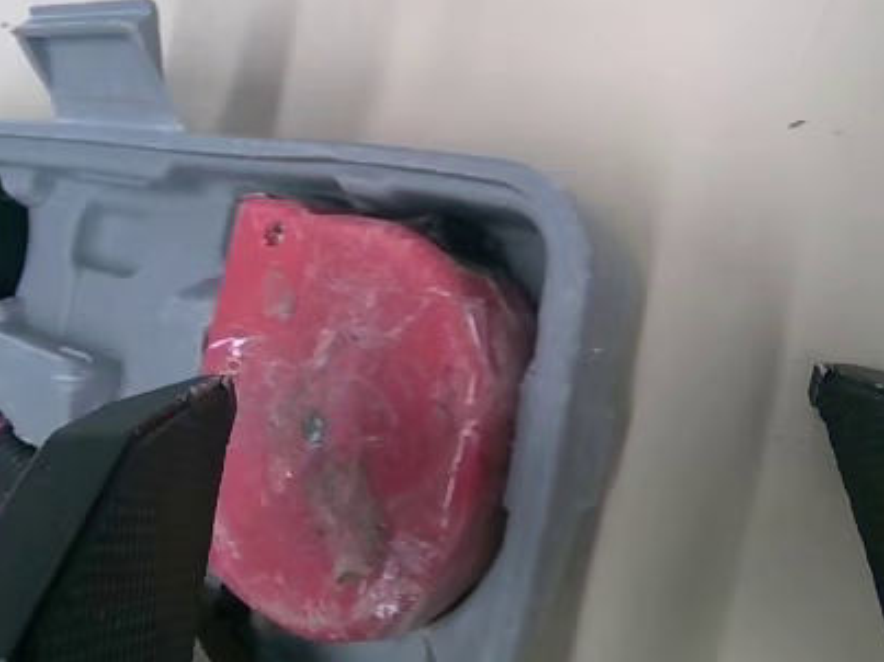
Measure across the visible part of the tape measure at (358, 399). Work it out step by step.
Physical span ≈ 5.6 cm
Edge pixels: (315, 638), (390, 222)
Span in the image = √((390 − 315)² + (638 − 222)²) = 423 px
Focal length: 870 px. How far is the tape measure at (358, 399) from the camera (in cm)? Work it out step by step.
Depth = focal length × physical span / span in the image = 870 × 5.6 / 423 = 11.5 cm
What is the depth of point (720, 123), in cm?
10.7
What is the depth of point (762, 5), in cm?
10.6
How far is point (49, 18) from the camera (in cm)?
14.9
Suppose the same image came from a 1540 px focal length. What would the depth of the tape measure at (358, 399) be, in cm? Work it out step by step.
Depth = focal length × physical span / span in the image = 1540 × 5.6 / 423 = 20.4 cm
